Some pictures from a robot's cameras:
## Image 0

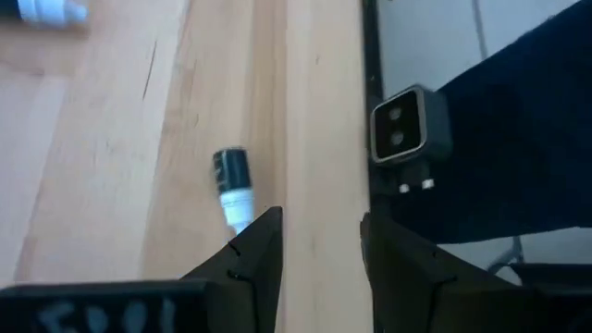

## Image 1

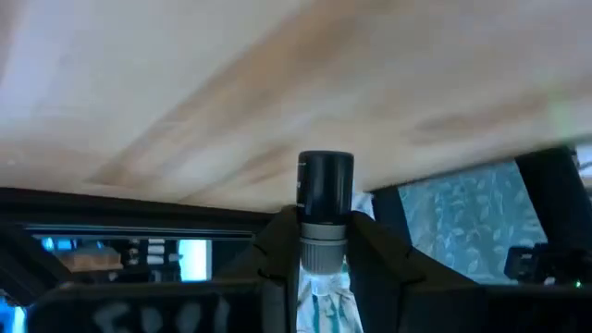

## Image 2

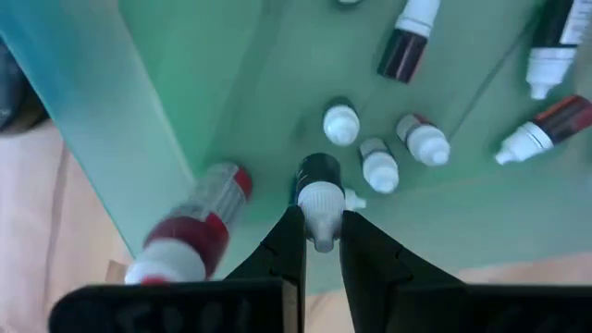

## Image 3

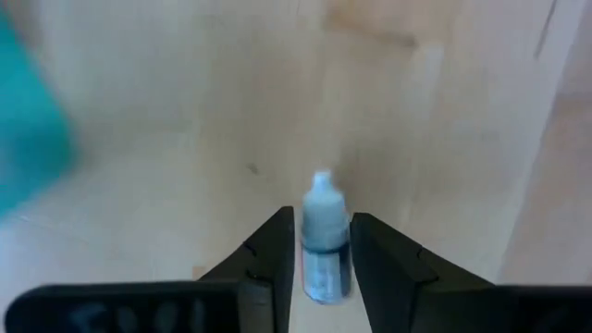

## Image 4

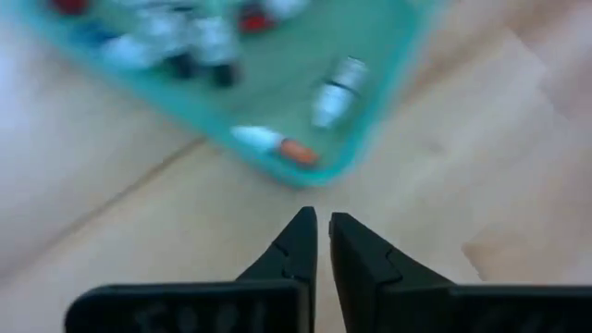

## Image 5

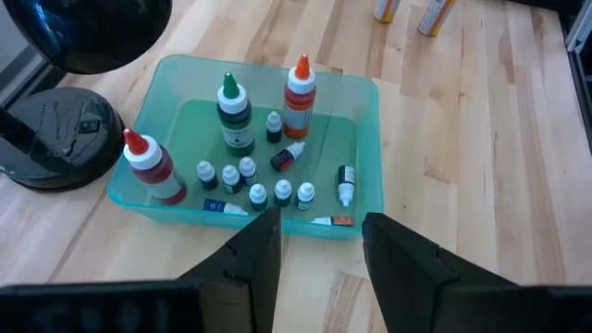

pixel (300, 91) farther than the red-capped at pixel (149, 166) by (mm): 52
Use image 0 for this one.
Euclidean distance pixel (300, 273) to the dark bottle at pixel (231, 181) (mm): 69
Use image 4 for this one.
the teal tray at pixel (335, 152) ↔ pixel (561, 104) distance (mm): 166
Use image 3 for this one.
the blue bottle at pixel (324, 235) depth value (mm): 100
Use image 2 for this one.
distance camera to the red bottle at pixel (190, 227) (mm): 128
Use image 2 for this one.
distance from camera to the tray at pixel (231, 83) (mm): 177
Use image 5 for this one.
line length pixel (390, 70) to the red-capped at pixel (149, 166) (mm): 363
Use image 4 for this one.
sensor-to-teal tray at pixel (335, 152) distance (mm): 188
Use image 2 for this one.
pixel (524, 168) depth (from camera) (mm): 184
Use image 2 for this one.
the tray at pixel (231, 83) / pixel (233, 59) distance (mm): 14
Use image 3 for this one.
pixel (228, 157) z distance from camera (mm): 110
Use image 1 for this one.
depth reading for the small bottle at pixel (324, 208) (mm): 96
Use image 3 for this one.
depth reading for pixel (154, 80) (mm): 100
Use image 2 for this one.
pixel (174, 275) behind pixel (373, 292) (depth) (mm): 37
